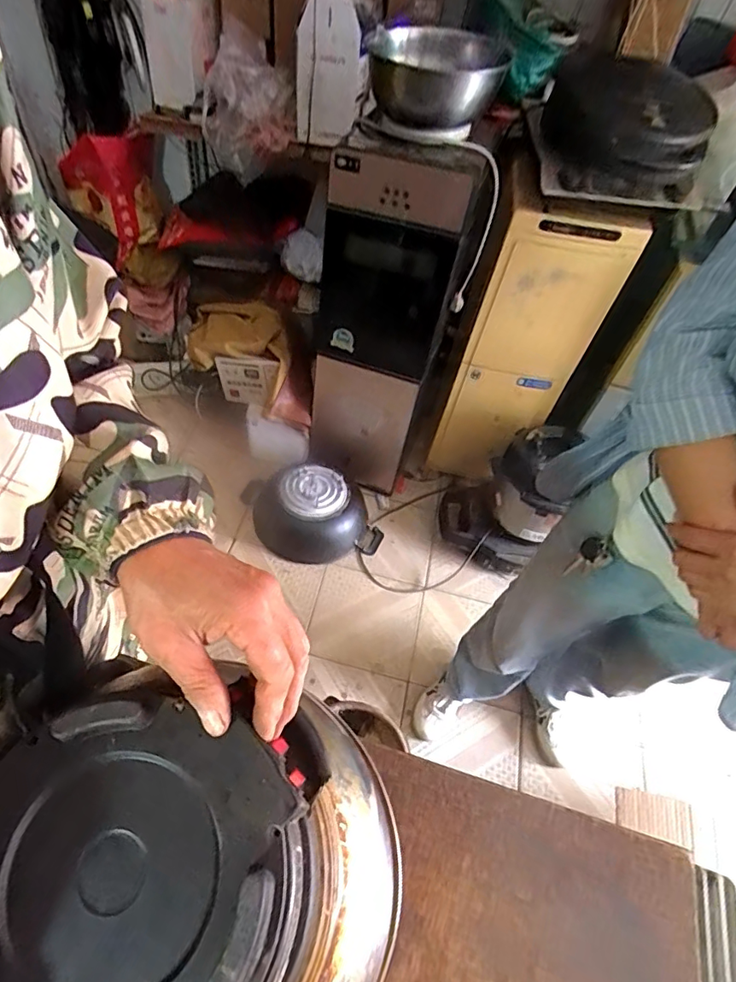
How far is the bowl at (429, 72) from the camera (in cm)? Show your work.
Opposite edges: (369, 67), (510, 67)
Real size: about 23.3 cm
Size in pixels = 510 - 369 = 141 px
Focal length: about 520 px
Depth = focal length * real size / size in pixels = 520 * 23.3 / 141 = 85.9 cm
